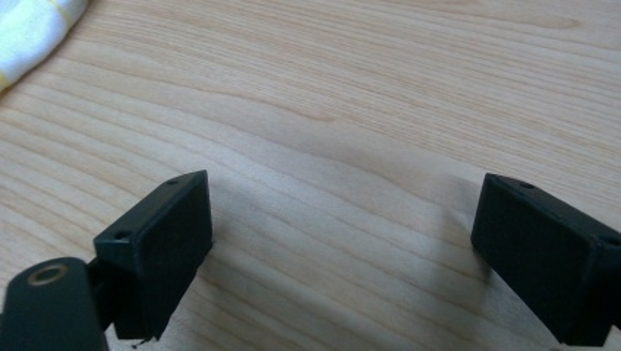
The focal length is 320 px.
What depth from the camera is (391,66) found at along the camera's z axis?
0.134m

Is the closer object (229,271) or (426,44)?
(229,271)

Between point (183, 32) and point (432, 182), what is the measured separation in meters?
0.125

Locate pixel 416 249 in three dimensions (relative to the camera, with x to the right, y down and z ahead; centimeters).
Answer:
(3.3, 2.3, 9.9)

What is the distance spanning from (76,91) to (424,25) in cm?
15.2

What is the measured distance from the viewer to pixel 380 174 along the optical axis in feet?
0.364

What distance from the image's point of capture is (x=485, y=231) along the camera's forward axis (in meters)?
0.084

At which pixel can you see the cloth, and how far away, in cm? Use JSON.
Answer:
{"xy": [34, 28], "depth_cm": 13.6}

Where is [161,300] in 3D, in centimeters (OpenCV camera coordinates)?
(-3.1, 2.6, 6.6)

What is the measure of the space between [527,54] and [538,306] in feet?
0.382

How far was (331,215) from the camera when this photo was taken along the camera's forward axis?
0.342 ft

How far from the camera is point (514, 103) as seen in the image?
0.126m

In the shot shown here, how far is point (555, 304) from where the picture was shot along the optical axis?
0.063m

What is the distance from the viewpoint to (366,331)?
3.49 inches

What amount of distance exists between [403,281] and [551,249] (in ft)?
0.134

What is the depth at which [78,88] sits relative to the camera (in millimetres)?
128

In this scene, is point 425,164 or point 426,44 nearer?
point 425,164

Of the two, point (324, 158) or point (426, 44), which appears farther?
point (426, 44)
